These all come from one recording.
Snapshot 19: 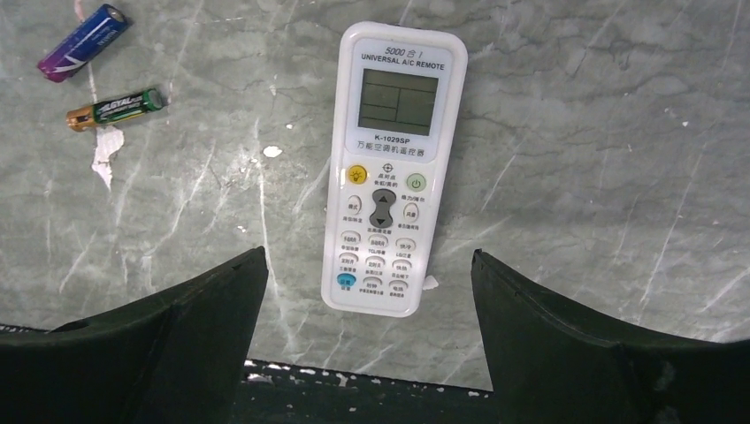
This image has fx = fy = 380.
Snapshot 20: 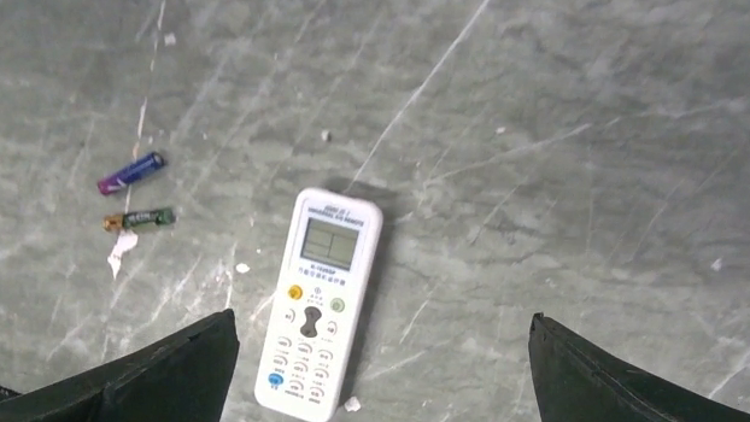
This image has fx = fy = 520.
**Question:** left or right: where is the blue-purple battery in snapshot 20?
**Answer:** left

